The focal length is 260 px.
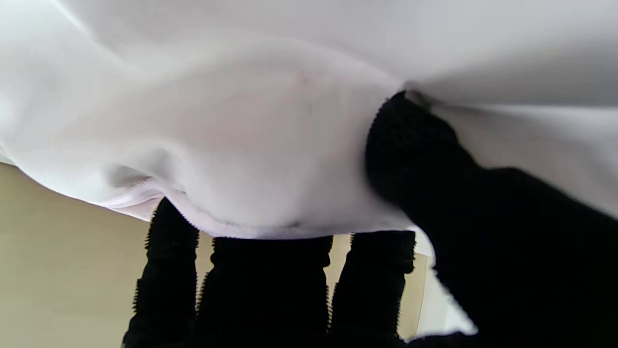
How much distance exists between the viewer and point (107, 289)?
0.25 metres

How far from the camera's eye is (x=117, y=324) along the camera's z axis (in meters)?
0.25

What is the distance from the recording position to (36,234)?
0.24 meters

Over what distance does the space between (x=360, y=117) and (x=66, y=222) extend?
29.7 cm

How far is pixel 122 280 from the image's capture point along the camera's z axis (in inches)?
10.18

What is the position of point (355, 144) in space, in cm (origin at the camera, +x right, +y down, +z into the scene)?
(2.0, -1.0, 9.4)

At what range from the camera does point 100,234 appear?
258 millimetres

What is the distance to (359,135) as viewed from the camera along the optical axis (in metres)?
0.09

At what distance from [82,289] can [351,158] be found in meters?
0.29

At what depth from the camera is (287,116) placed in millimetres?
93

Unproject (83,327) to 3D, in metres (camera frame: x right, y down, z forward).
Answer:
(-0.201, 0.144, 0.243)

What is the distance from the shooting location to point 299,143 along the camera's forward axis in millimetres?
92

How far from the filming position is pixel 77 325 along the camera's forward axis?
0.24m

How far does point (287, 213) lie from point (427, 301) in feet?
1.31

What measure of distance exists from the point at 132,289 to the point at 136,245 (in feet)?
0.14

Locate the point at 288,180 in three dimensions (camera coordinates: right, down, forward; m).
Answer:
(-0.003, 0.002, 0.091)

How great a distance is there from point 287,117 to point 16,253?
300 millimetres

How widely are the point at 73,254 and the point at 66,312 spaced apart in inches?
2.08
